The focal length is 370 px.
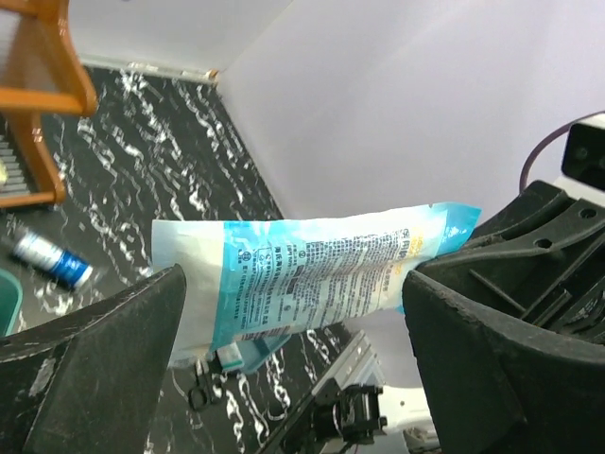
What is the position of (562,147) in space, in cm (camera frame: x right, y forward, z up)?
(46.6, 63.8, 14.4)

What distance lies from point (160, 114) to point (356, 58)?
16.66 inches

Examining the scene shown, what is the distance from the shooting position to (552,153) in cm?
64.4

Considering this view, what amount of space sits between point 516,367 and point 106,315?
9.3 centimetres

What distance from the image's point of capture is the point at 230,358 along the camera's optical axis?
1.803 ft

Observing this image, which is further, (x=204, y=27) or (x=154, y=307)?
(x=204, y=27)

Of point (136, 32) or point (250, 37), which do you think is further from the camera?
point (250, 37)

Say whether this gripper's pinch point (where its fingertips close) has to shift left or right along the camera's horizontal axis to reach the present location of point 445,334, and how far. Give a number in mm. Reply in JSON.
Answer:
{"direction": "right", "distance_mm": 44}

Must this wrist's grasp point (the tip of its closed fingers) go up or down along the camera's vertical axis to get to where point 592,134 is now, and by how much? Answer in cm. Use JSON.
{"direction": "up", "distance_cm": 8.1}

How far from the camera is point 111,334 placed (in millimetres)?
91

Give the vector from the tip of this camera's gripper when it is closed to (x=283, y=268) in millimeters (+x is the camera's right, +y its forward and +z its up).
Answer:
(-3, 8, 3)

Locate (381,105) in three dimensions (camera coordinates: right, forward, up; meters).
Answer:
(0.181, 0.778, 0.261)

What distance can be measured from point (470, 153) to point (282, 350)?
0.520 meters

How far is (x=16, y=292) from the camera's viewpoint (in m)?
0.313

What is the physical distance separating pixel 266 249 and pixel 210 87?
2.767 ft

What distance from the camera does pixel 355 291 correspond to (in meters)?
0.193

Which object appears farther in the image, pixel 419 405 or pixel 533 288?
pixel 419 405

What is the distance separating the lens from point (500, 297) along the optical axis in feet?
0.759

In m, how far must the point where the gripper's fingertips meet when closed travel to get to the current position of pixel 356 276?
0.051

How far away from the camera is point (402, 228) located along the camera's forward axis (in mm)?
189

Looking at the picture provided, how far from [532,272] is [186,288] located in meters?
0.213

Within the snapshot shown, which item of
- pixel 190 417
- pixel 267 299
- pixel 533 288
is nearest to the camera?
pixel 267 299

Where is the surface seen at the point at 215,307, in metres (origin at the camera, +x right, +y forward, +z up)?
(-0.034, 0.159, -0.033)

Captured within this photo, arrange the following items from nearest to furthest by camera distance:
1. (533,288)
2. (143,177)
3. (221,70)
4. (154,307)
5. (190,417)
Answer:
(154,307), (533,288), (190,417), (143,177), (221,70)

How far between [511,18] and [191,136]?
0.630 meters

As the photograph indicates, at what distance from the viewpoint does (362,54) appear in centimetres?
77.6

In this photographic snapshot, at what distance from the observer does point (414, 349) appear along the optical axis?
0.133 metres
